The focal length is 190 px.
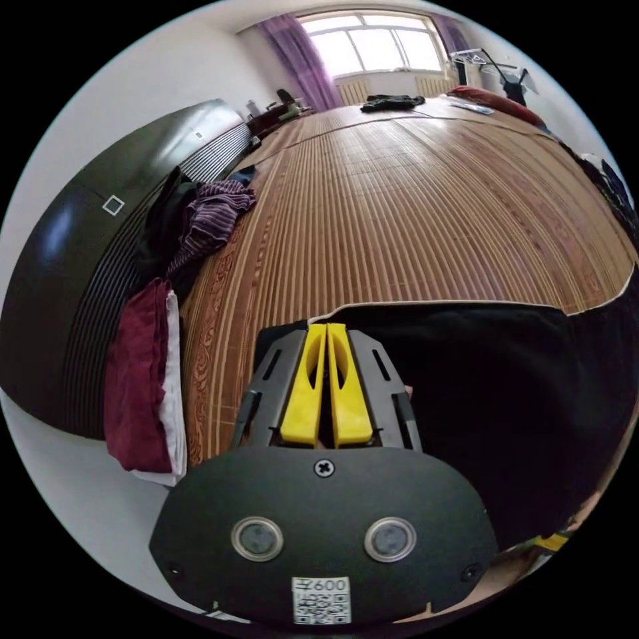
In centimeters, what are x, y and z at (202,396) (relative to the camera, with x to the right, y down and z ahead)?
(-27.6, 16.3, 36.9)

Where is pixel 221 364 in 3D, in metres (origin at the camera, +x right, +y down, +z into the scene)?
(-0.219, 0.084, 0.377)

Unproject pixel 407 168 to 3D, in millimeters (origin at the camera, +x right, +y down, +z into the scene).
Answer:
(270, -496, 432)

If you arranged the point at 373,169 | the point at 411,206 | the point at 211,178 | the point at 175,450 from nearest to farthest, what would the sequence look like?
the point at 175,450 < the point at 411,206 < the point at 373,169 < the point at 211,178

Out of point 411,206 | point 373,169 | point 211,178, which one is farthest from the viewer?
point 211,178

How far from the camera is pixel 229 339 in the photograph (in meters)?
0.40

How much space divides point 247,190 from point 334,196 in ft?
1.39

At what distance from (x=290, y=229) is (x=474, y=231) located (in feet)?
1.50

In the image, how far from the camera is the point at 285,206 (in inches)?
21.21

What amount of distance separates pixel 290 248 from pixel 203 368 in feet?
1.20

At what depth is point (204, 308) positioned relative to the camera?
1.588 feet

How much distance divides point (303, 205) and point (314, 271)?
28.0cm

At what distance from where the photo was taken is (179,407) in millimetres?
348

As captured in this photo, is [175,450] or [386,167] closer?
[175,450]

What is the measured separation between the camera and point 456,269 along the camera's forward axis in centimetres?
28.9

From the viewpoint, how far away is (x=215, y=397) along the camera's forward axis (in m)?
0.35

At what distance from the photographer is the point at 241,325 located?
40.2 cm

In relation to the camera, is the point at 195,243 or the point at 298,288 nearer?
the point at 298,288

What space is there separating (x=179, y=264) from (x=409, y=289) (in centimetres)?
79.3

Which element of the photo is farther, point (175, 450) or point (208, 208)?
point (208, 208)

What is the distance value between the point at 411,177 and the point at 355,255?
0.35 m

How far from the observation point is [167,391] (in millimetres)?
337

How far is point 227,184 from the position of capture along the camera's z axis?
2.147 feet
